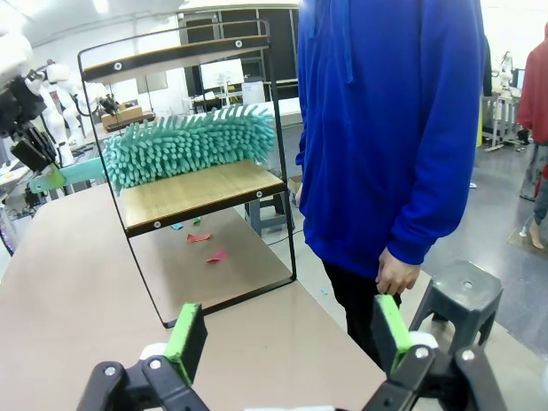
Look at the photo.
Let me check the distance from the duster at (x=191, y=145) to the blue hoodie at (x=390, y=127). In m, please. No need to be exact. 0.31
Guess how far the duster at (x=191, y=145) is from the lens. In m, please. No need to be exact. 0.49
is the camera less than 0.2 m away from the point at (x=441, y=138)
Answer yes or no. No
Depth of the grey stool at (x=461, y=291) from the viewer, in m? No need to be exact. 0.94
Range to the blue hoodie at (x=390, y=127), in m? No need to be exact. 0.44
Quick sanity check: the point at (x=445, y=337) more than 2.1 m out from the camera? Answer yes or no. No
